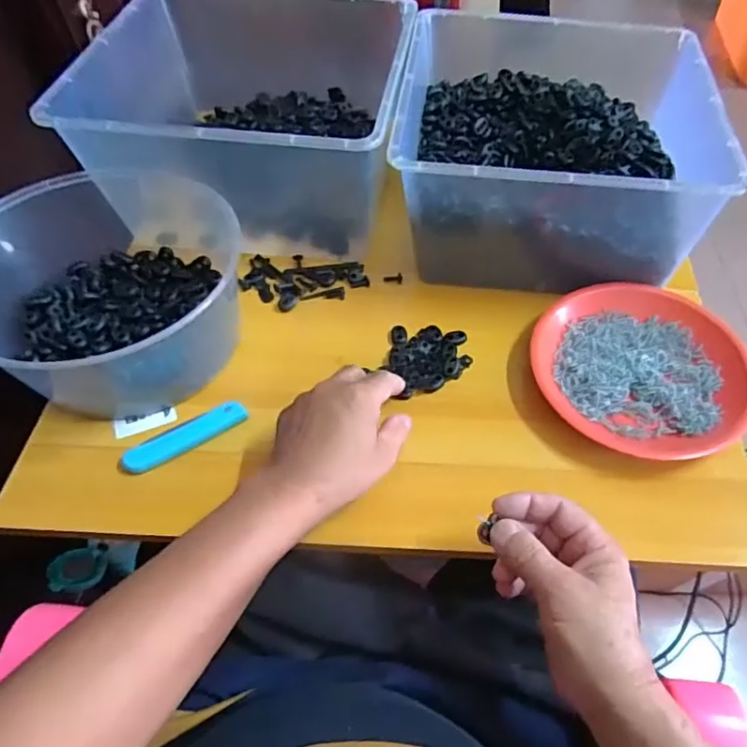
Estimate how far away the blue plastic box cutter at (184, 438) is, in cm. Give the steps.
Edges: (120, 469), (246, 408)
Actual size across the view ≈ 11.4 cm
Apparent size = sqrt((246 - 120)^2 + (469 - 408)^2) = 140 px
Focal length ≈ 570 px
Depth = focal length * actual size / apparent size = 570 * 11.4 / 140 = 46.4 cm
